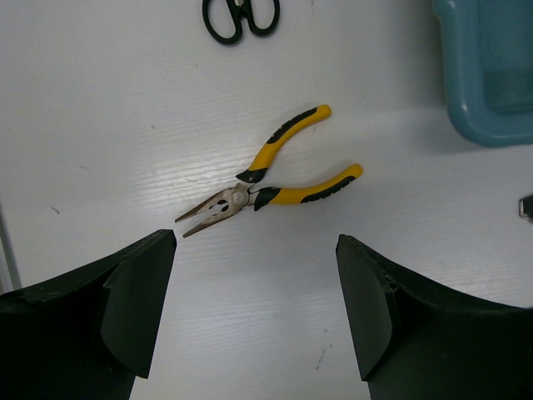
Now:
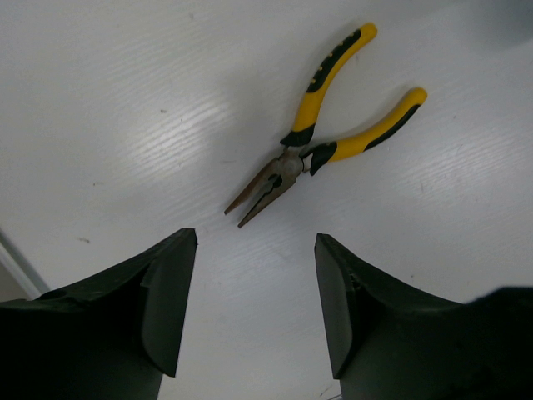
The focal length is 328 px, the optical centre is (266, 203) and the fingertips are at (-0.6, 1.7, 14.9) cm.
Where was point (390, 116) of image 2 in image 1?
[329, 180]
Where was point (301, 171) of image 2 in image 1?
[246, 203]
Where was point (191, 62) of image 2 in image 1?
[187, 97]
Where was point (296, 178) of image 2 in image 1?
[241, 209]
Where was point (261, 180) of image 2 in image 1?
[211, 202]
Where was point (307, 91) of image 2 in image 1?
[267, 142]
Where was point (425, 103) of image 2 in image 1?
[361, 178]
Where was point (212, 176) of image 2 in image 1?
[176, 188]
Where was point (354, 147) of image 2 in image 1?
[293, 197]
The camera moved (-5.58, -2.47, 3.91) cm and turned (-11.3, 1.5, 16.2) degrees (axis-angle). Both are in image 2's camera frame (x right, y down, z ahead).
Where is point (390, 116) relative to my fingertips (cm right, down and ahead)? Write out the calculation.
Match in image 1: (329, 180)
Lens distortion: small
With the camera's turn undone = (329, 180) rotated by (11.3, -1.5, -16.2) degrees = (304, 98)
Parallax in x = 304 − 390 = -86 px
Pixels from centre = 304 − 266 = 38 px
Depth = (focal length × move right − pixels from centre × move ahead) ÷ parallax = (328 × (-5.58) − 38 × 3.91) ÷ (-86) = (-1830.24 − 148.58) ÷ (-86) = -1978.82 ÷ (-86) = 23.0 cm
Right of the camera = (x − centre x) × depth ÷ focal length = (390 − 266) × 23.0 ÷ 328 = 8.7 cm
Down from the camera = (y − centre y) × depth ÷ focal length = (116 − 203) × 23.0 ÷ 328 = -6.1 cm
Offset = (right, down, depth) − fingertips = (8.7, -6.1, 23.0) − (-0.6, 1.7, 14.9) = (9.3, -7.8, 8.1) cm
If I closed now, would that point be between the fingertips? no
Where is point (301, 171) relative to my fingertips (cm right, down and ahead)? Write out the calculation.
Match in image 1: (246, 203)
Lens distortion: small
With the camera's turn undone = (246, 203) rotated by (11.3, -1.5, -16.2) degrees = (229, 145)
Parallax in x = 229 − 301 = -72 px
Pixels from centre = 229 − 266 = -37 px
Depth = (focal length × move right − pixels from centre × move ahead) ÷ parallax = (328 × (-5.58) − (-37) × 3.91) ÷ (-72) = (-1830.24 − (-144.67)) ÷ (-72) = -1685.57 ÷ (-72) = 23.4 cm
Right of the camera = (x − centre x) × depth ÷ focal length = (301 − 266) × 23.4 ÷ 328 = 2.5 cm
Down from the camera = (y − centre y) × depth ÷ focal length = (171 − 203) × 23.4 ÷ 328 = -2.3 cm
Offset = (right, down, depth) − fingertips = (2.5, -2.3, 23.4) − (-0.6, 1.7, 14.9) = (3.1, -4.0, 8.5) cm
If I closed now, would that point be between the fingertips? no
